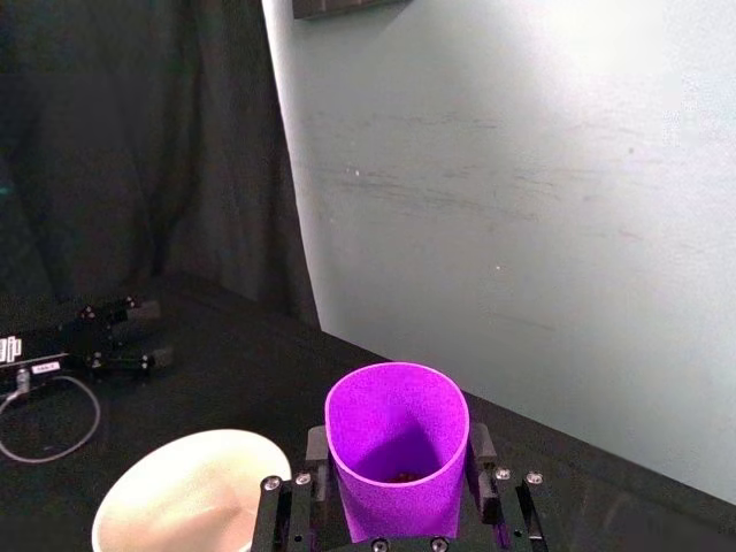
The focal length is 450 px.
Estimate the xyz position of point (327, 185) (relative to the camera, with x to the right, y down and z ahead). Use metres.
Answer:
(-0.088, -0.201, 1.001)

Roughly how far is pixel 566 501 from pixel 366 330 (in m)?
0.708

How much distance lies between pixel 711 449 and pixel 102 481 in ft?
2.606

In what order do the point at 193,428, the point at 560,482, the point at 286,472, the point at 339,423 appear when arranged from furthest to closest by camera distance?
the point at 193,428
the point at 560,482
the point at 286,472
the point at 339,423

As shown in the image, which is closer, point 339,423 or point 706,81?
point 339,423

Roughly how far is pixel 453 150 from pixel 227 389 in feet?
1.720

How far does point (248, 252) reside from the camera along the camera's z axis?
3.420 ft

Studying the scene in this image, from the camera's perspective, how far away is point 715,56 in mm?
517

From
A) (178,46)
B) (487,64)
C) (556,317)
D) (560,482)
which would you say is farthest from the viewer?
(178,46)

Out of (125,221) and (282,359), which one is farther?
(125,221)

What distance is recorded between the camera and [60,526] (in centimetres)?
39.2

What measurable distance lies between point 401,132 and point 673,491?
0.660 metres

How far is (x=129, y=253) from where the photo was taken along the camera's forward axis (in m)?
0.902

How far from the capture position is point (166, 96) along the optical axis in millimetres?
860

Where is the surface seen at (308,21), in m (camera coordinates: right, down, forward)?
(-0.116, -0.507, 0.891)

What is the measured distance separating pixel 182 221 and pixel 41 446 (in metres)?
0.563

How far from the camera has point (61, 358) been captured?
0.434 meters

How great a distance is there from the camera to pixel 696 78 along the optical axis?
0.535m

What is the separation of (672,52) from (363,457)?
62.2cm

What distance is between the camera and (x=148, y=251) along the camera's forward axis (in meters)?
0.929

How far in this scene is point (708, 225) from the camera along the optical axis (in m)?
0.573

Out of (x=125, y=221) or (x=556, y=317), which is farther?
(x=125, y=221)

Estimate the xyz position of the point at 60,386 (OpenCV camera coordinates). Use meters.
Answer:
(-0.392, 0.141, 0.573)
